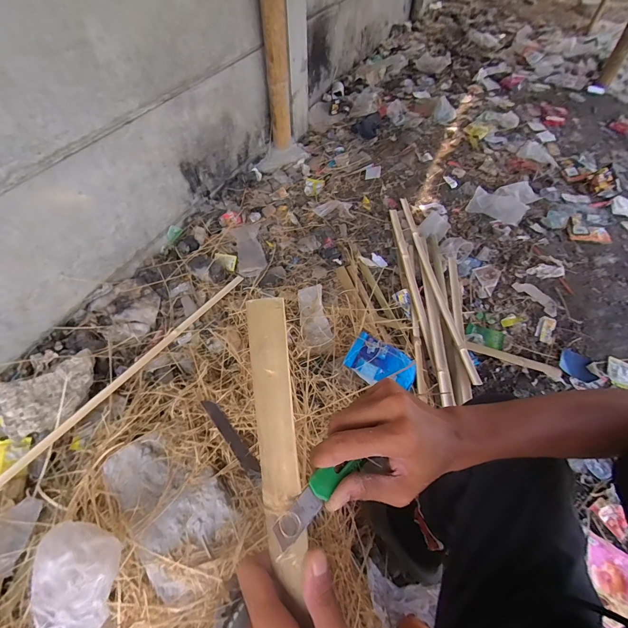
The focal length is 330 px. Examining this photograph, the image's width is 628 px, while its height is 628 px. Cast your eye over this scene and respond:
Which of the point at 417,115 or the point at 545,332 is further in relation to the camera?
the point at 417,115

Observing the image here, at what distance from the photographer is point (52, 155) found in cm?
83.5

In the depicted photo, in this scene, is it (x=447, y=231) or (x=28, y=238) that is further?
(x=447, y=231)

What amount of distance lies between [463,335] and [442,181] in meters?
0.78

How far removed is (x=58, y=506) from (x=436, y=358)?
1.00m

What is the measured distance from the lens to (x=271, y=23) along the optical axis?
1.26 m

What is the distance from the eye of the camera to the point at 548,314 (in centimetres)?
106.5

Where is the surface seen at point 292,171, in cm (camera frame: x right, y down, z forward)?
(-10.4, -68.4, 158.7)

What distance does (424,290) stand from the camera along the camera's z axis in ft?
3.71

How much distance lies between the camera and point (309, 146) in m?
1.70

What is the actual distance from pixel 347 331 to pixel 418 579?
0.62m

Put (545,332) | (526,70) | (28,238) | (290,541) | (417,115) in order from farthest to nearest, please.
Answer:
(526,70), (417,115), (545,332), (28,238), (290,541)

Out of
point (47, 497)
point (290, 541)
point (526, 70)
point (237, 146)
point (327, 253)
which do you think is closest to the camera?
point (290, 541)

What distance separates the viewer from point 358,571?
66.8 cm

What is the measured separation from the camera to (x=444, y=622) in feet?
1.44

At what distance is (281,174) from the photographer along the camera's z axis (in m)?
1.57

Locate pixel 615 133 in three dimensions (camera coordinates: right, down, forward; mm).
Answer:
(1427, -854, 1563)

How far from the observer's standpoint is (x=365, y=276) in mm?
1194

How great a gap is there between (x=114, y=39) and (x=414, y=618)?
150.8cm

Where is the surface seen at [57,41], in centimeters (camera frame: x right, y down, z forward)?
(-59.6, -63.3, 76.6)

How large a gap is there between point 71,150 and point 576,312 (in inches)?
60.96

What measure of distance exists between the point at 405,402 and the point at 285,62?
1.61m
